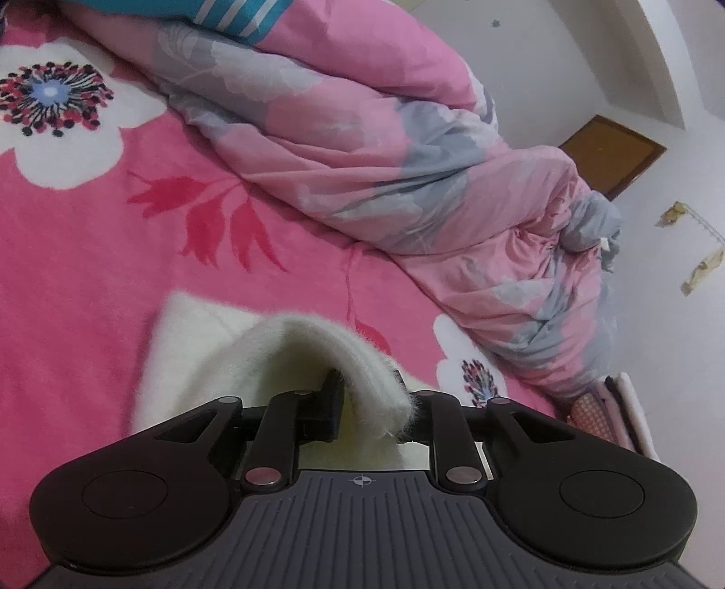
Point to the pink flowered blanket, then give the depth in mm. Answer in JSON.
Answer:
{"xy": [90, 272], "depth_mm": 131}

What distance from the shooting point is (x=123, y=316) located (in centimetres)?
13.6

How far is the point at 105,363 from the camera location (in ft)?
0.376

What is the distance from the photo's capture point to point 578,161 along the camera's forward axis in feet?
6.863

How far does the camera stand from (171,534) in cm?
4.1

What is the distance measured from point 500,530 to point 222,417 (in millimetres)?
71

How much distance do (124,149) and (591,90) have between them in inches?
126.25

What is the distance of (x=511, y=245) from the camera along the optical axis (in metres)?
0.535

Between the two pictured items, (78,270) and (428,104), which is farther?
(428,104)

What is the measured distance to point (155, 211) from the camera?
19.3 centimetres

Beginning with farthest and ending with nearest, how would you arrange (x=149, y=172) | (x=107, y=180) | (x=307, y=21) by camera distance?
(x=307, y=21), (x=149, y=172), (x=107, y=180)

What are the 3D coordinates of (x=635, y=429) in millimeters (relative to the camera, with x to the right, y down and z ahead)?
(556, 267, 492)

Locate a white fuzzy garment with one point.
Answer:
[195,362]

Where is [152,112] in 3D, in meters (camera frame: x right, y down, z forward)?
(-0.197, -0.174, 0.237)

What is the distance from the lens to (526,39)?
1750 mm

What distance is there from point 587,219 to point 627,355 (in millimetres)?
1209

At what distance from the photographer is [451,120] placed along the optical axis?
16.05 inches

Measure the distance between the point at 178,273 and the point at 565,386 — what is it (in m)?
0.759

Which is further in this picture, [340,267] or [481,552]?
[340,267]
